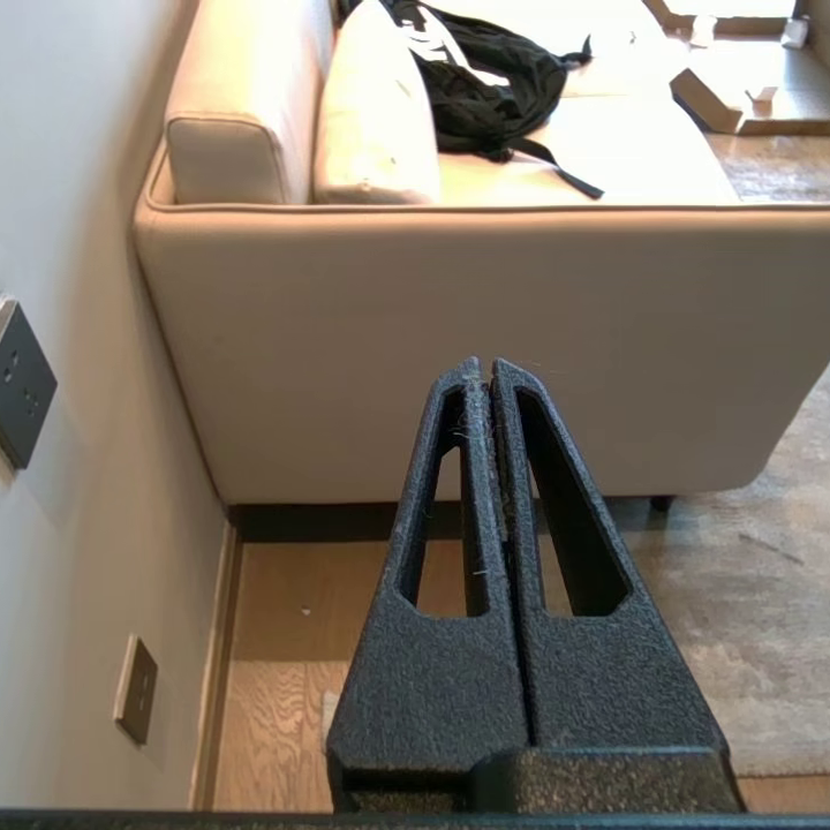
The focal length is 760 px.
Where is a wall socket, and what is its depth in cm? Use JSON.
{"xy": [136, 681], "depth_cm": 74.8}
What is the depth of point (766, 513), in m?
1.345
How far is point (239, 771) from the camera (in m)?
1.057
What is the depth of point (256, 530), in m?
1.300
